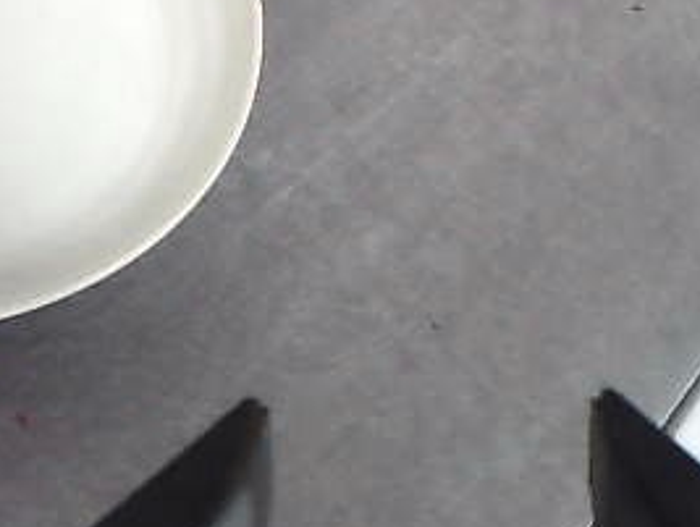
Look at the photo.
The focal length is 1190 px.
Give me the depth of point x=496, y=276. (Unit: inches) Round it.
The depth is 16 in.
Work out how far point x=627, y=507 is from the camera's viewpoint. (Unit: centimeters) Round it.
The depth is 10 cm.
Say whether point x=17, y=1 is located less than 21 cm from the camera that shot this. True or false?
false
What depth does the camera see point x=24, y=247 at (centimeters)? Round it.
The camera is 32 cm from point x=24, y=247.
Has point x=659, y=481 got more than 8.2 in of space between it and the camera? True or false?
false
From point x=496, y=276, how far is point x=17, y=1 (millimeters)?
About 174 mm apart.
